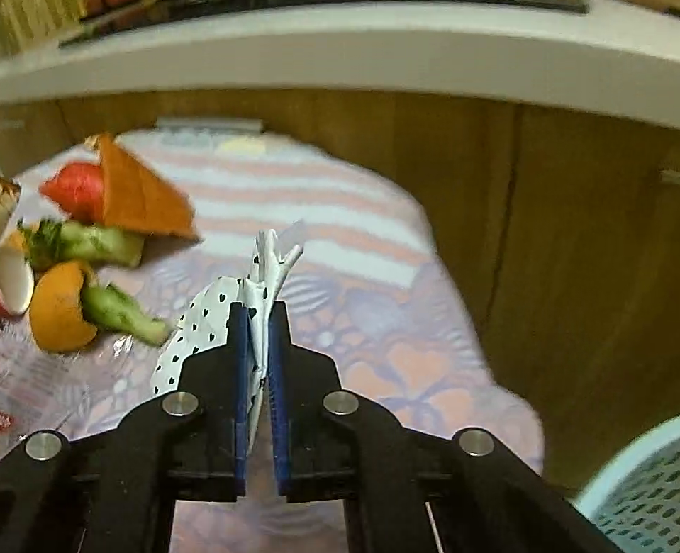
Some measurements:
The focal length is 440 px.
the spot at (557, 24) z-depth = 25 cm
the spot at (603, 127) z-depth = 27 cm
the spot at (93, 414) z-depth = 20 cm
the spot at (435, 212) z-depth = 40 cm
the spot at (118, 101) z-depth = 44 cm
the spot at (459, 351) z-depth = 22 cm
